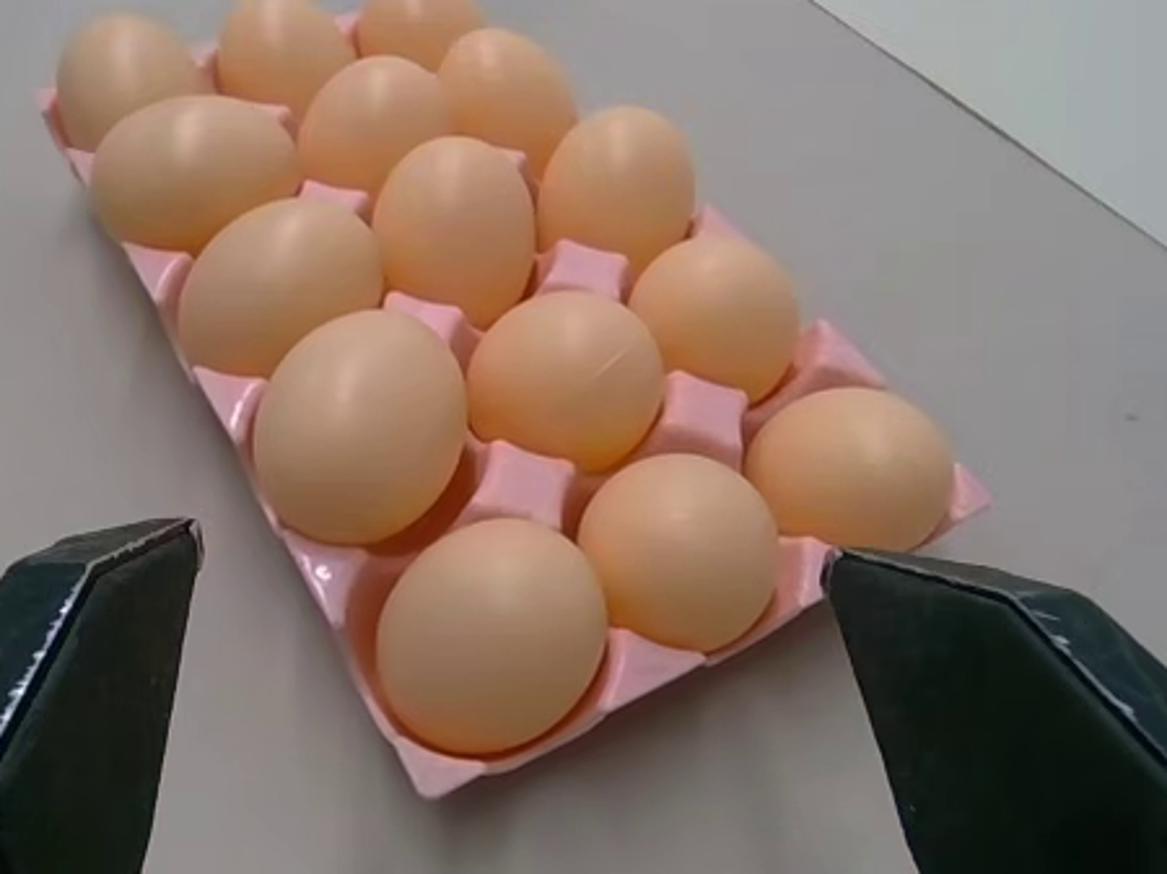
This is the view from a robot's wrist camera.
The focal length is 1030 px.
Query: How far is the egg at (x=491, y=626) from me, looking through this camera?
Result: In this image, the depth of the egg at (x=491, y=626) is roughly 17.6 centimetres.
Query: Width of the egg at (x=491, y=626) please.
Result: The egg at (x=491, y=626) measures 4.1 centimetres across.
